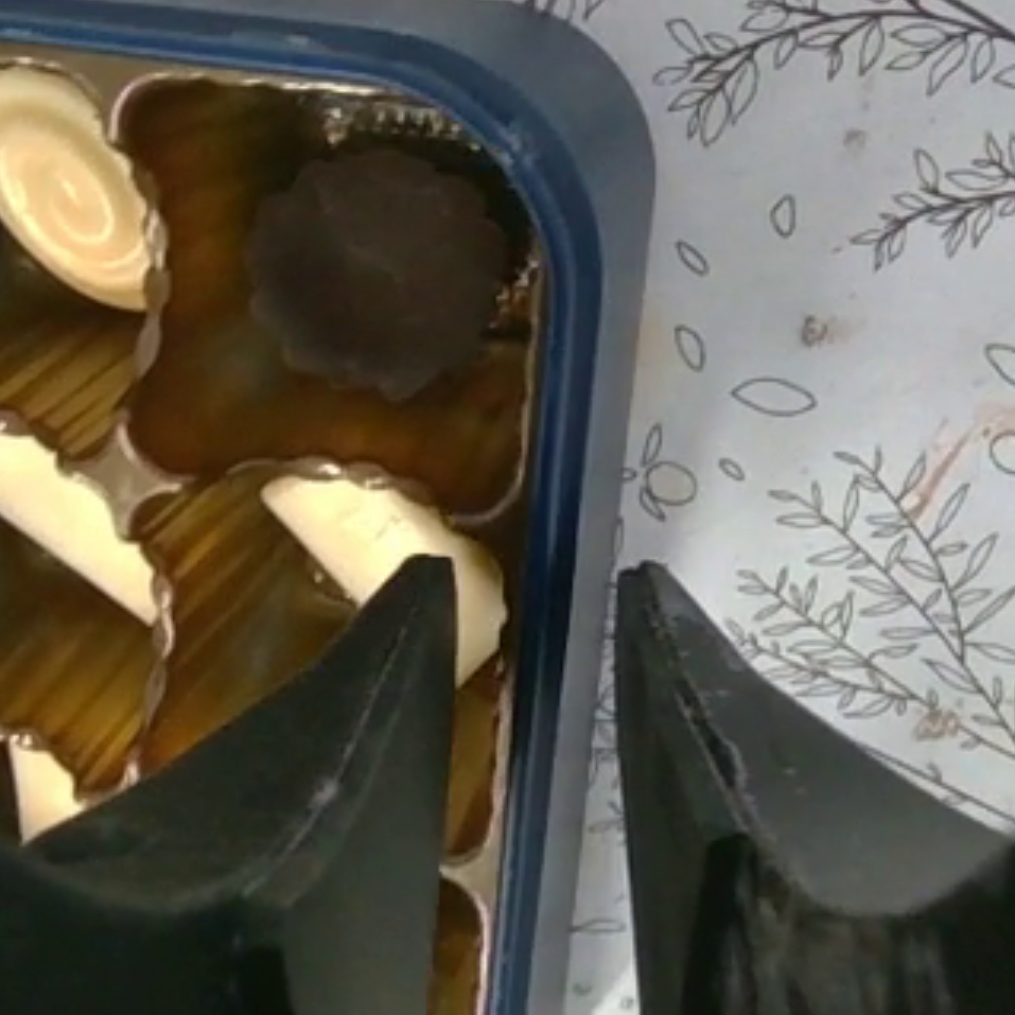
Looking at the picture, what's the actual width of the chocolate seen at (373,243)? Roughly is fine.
31 millimeters
